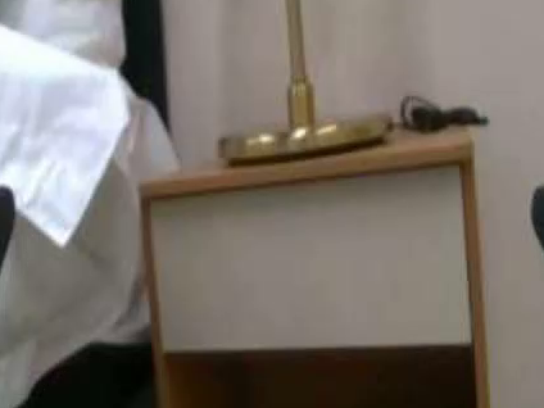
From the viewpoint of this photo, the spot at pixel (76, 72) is 546mm away.
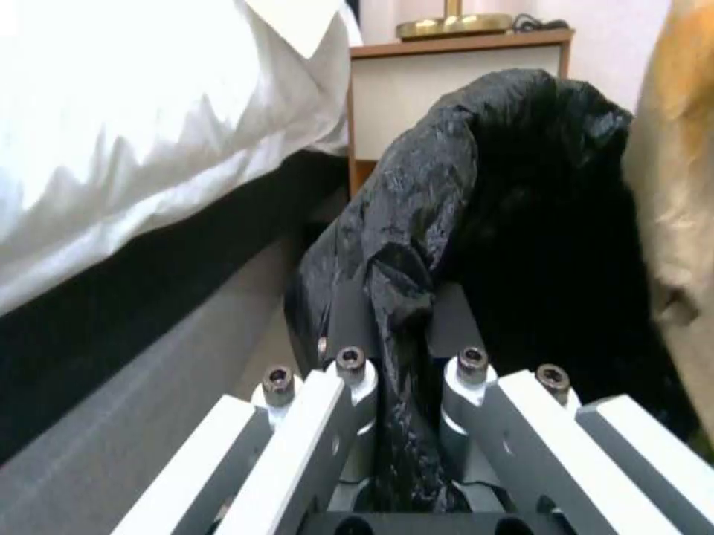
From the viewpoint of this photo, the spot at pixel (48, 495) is 335mm away.
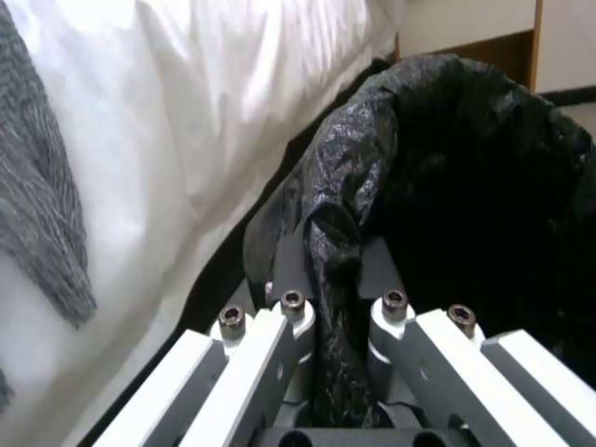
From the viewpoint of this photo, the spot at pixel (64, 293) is 189mm away.
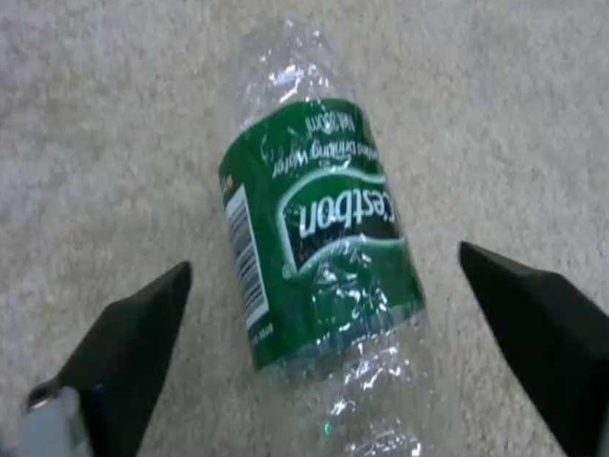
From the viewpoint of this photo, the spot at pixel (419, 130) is 209mm away.
